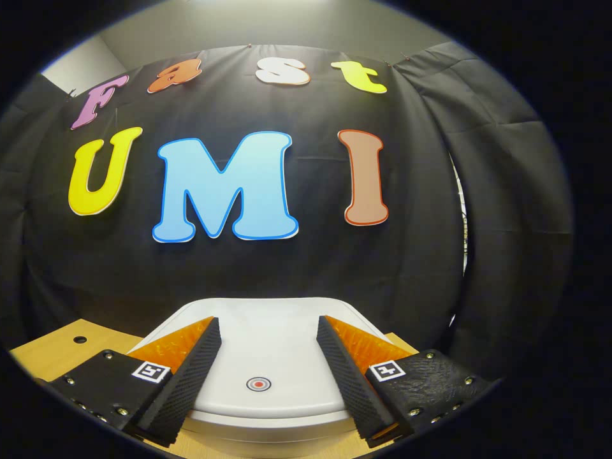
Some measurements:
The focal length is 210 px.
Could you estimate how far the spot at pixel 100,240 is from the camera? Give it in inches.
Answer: 13.1 in
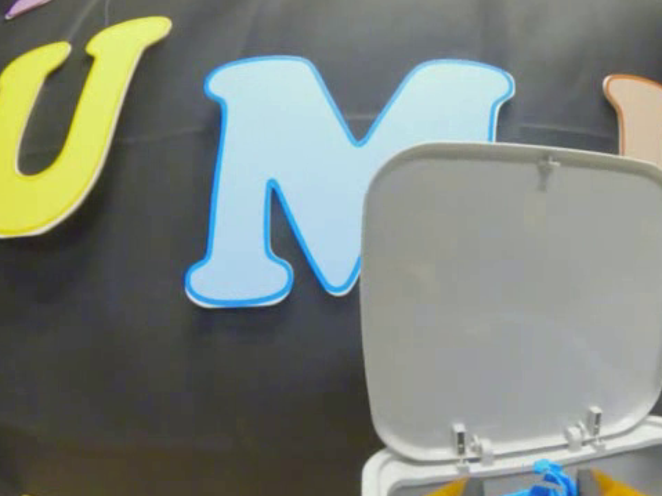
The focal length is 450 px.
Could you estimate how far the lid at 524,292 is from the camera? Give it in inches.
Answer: 9.9 in
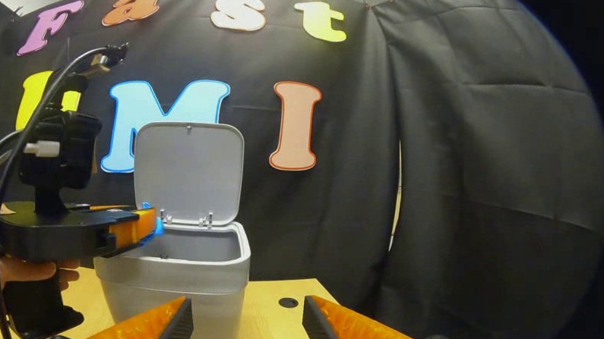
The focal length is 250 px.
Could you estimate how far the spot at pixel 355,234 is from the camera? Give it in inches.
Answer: 31.3 in
